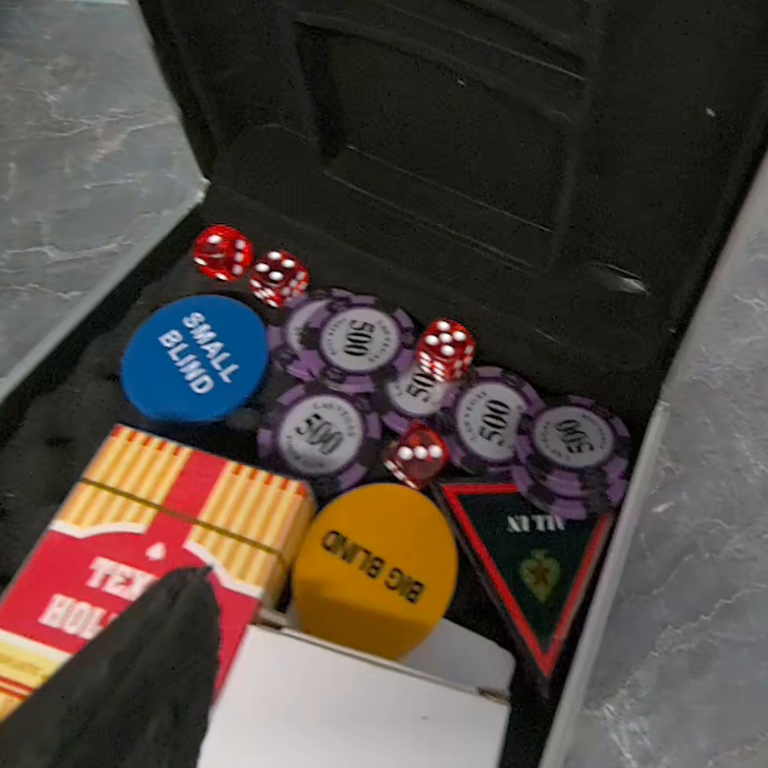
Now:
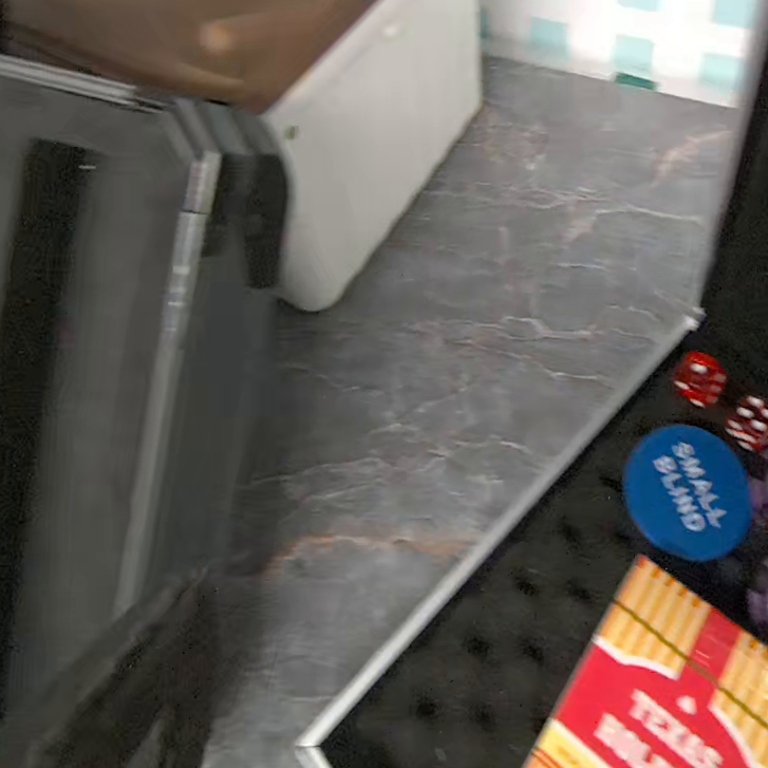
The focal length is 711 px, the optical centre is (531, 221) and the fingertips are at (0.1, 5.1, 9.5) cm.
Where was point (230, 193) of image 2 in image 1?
out of view
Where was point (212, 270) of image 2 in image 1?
out of view
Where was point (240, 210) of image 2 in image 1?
out of view
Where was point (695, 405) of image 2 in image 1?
[218, 278]
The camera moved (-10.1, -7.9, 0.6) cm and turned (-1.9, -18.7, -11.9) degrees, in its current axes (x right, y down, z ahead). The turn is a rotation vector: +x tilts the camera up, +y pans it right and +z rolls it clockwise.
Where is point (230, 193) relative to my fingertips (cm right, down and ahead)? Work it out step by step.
Same point in image 1: out of view, so can't triangulate
Depth: about 18.8 cm
Right of the camera = (x - centre x) * depth / focal length = (230 - 531) * 18.8 / 711 = -8.0 cm
Down from the camera = (y - centre y) * depth / focal length = (193 - 221) * 18.8 / 711 = -0.7 cm
From the fingertips = (right, down, depth) - fingertips = (-8.0, -0.7, 18.8) - (0.1, 5.1, 9.5) = (-8.1, -5.8, 9.3) cm
Would the fingertips close on that exact spot? no
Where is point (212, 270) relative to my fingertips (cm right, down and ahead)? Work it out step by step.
Same point in image 1: out of view, so can't triangulate
Depth: about 18.9 cm
Right of the camera = (x - centre x) * depth / focal length = (212 - 531) * 18.9 / 711 = -8.5 cm
Down from the camera = (y - centre y) * depth / focal length = (270 - 221) * 18.9 / 711 = 1.3 cm
From the fingertips = (right, down, depth) - fingertips = (-8.5, 1.3, 18.9) - (0.1, 5.1, 9.5) = (-8.6, -3.8, 9.4) cm
Would the fingertips close on that exact spot? no
